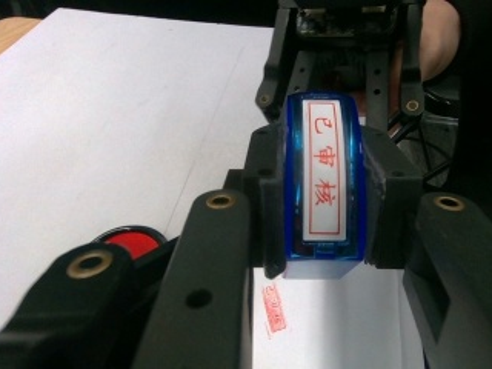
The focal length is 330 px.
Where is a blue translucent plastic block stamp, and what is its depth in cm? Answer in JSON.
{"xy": [323, 157], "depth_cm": 9.8}
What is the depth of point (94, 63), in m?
0.42
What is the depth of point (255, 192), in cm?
8.7
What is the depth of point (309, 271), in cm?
10.9
